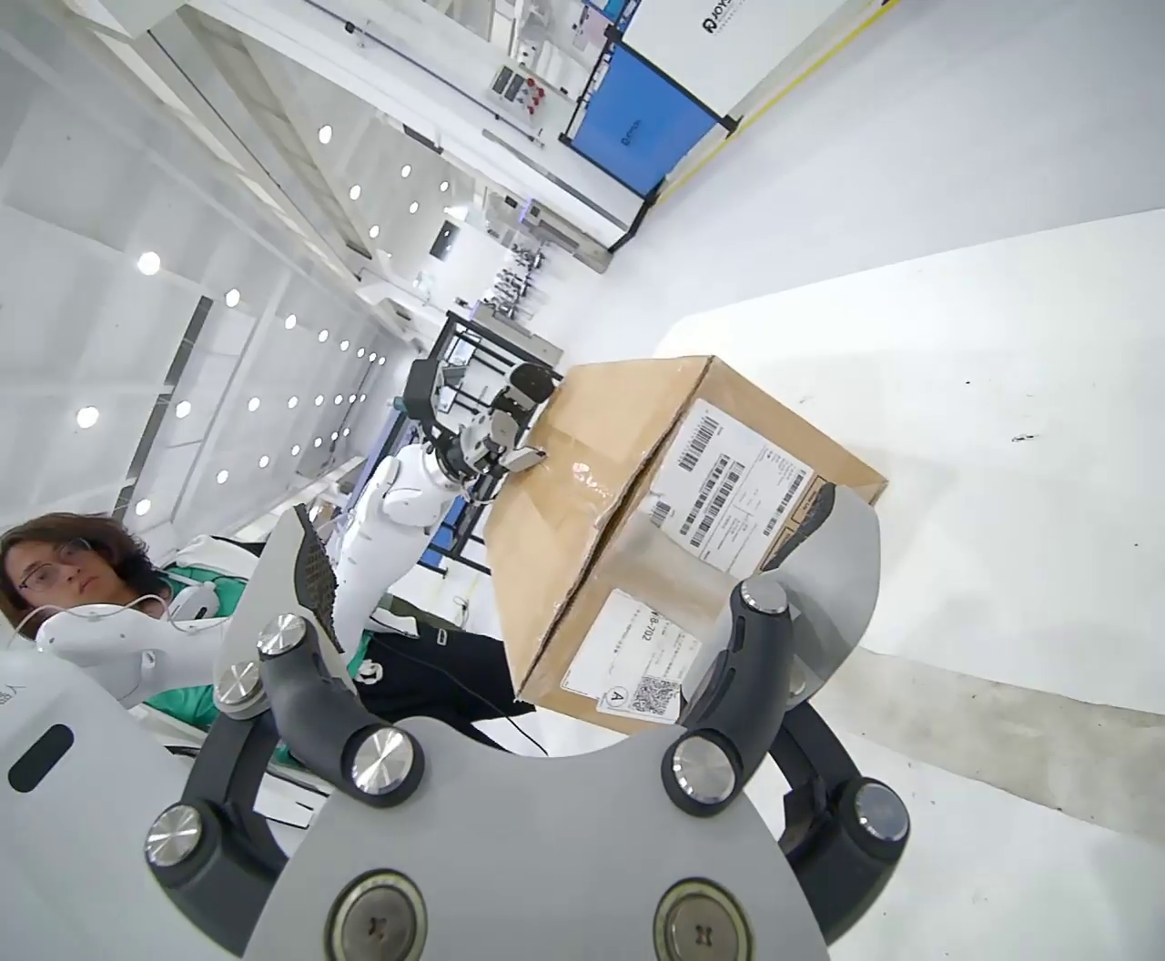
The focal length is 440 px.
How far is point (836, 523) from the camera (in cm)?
8.5
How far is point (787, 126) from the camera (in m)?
2.363
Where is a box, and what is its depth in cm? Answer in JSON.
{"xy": [673, 479], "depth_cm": 25.7}
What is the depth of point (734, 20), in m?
2.514
